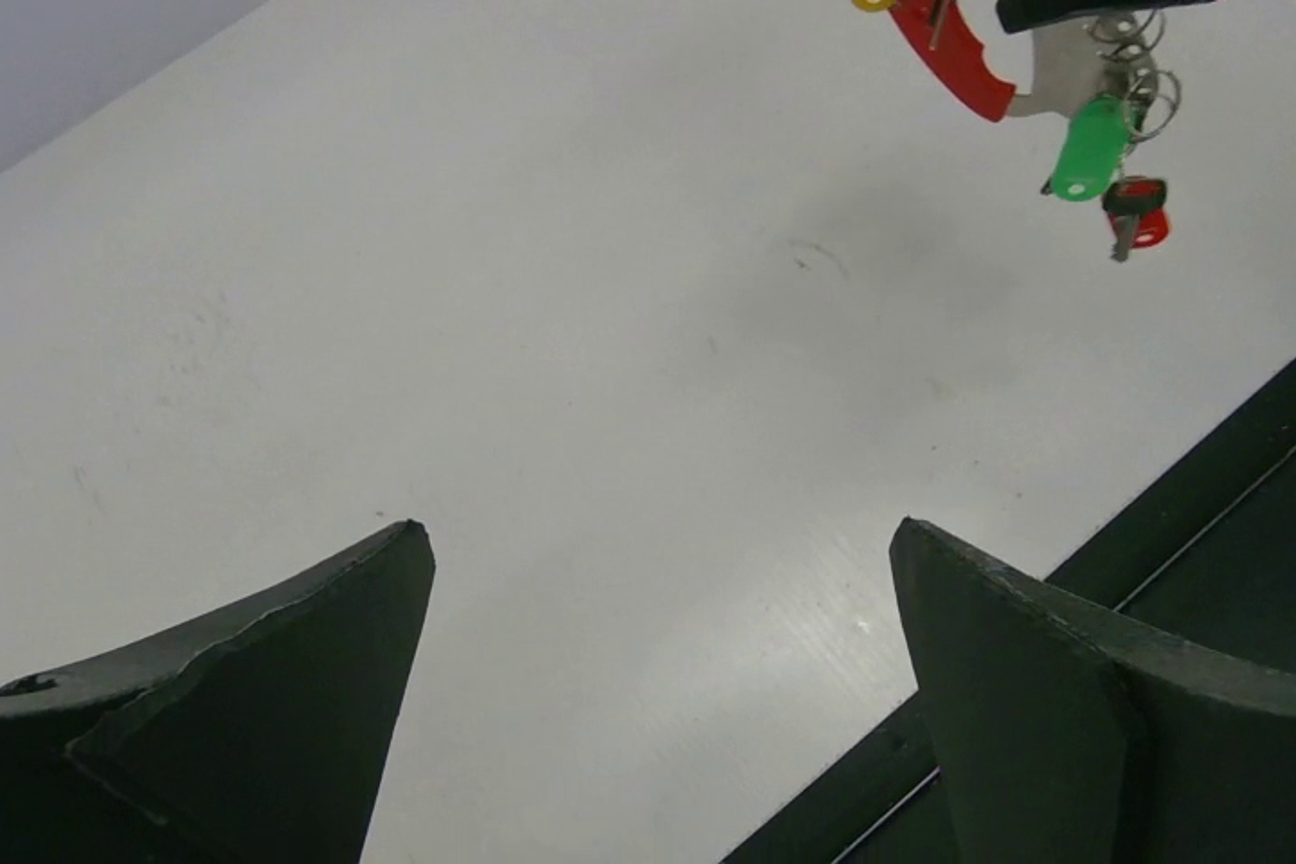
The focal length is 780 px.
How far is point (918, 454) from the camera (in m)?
0.452
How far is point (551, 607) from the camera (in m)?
0.448
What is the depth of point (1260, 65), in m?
0.505
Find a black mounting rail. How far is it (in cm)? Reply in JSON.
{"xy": [1269, 414], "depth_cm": 43.4}
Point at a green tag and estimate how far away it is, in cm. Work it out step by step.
Location: (1089, 148)
Opposite edges: (1074, 201), (1112, 96)
Span in pixels = √((1112 - 1074)² + (201 - 96)²) = 112 px
Physical span ≈ 4.0 cm
Distance = focal length · physical span / span in pixels = 780 · 4.0 / 112 = 27.9 cm
